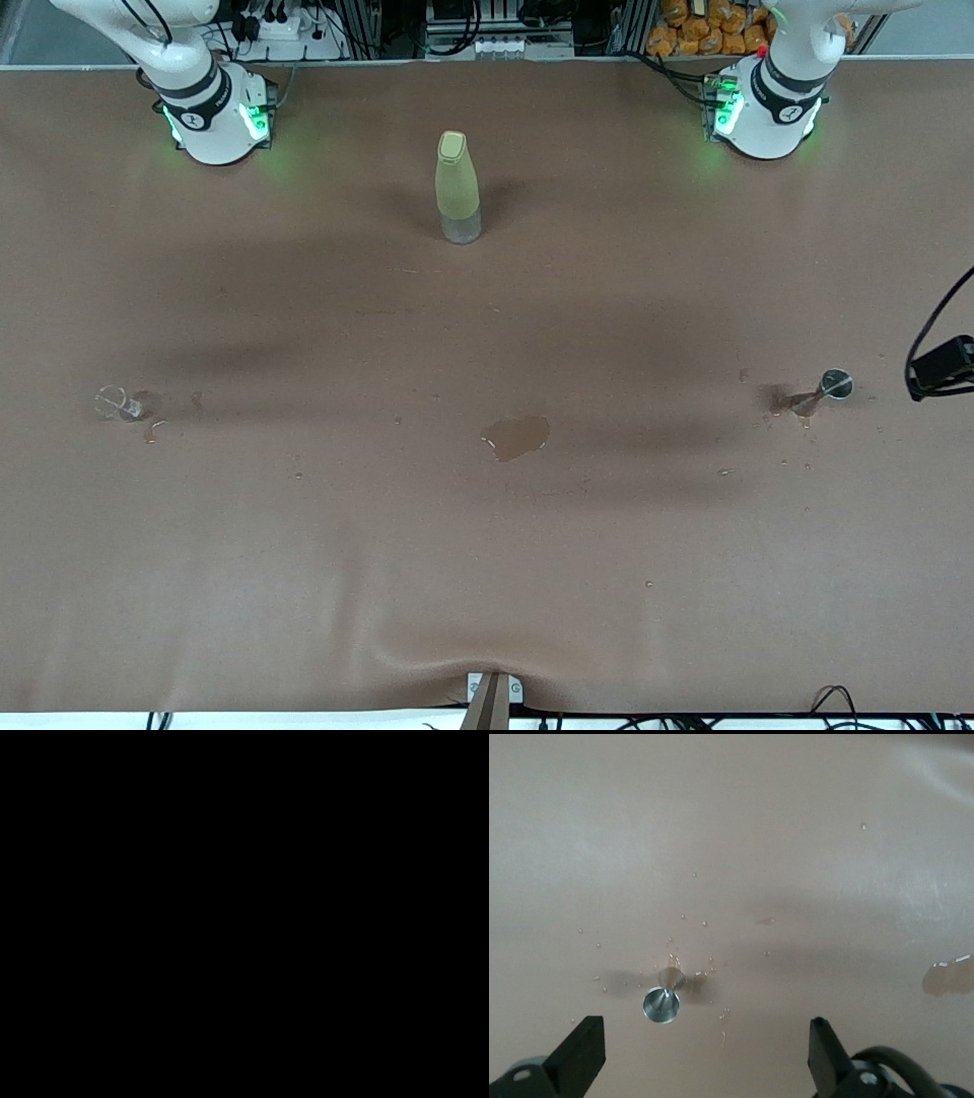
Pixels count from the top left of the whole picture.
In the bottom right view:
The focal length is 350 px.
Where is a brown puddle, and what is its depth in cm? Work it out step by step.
Location: (952, 975)
Endpoints: (947, 962), (956, 994)
Size in pixels = √((956 - 947)² + (994 - 962)²) = 33 px
Real size ≈ 6.0 cm
Distance = focal length · real size / size in pixels = 350 · 6.0 / 33 = 63.6 cm
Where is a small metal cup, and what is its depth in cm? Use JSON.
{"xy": [661, 1004], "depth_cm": 45.5}
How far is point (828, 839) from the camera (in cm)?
56.5
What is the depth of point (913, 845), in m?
0.574
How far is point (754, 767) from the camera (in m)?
0.549
